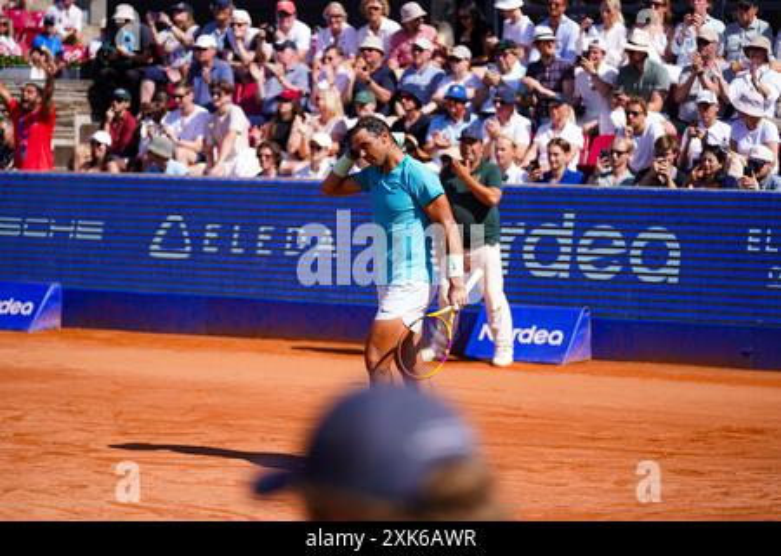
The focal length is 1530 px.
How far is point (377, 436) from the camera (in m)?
2.178
